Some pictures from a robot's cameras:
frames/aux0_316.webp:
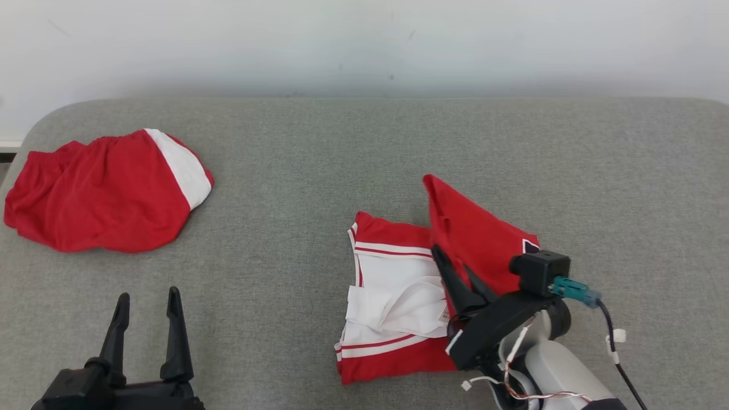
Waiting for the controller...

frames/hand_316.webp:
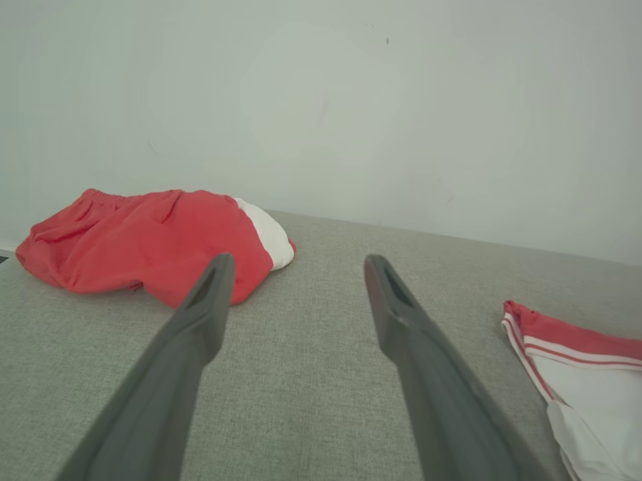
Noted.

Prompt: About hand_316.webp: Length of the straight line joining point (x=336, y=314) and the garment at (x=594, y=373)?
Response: It's about 8.3 in.

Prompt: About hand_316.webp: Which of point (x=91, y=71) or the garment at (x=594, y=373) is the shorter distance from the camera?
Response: The garment at (x=594, y=373) sits closer.

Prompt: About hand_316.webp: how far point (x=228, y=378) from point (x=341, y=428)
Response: It comes to 3.1 in.

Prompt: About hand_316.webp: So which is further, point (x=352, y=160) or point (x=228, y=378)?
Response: Farther: point (x=352, y=160)

